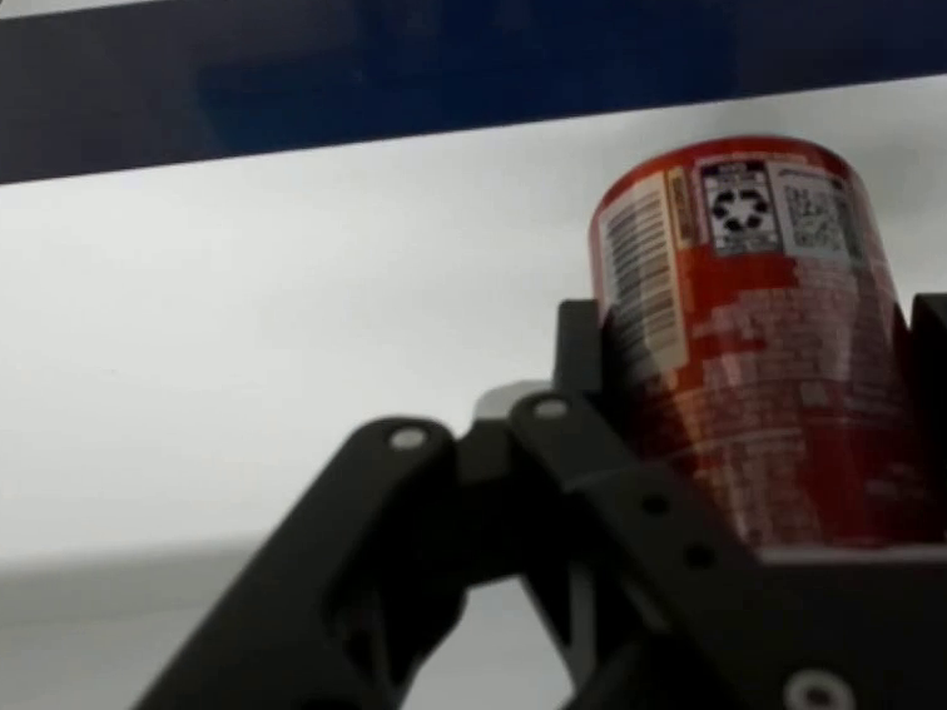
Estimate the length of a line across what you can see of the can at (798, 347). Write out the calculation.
Physical span: about 4.7 cm
Opposite edges: (627, 393), (899, 320)
Apparent span = sqrt((899 - 627)^2 + (393 - 320)^2) = 282 px
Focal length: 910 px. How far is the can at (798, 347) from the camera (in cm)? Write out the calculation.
Depth = focal length * physical span / apparent span = 910 * 4.7 / 282 = 15.2 cm
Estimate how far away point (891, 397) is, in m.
0.14
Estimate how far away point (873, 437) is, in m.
0.13
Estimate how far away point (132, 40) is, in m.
0.27
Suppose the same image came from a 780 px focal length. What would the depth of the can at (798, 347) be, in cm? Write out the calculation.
Depth = focal length * physical span / apparent span = 780 * 4.7 / 282 = 13.0 cm
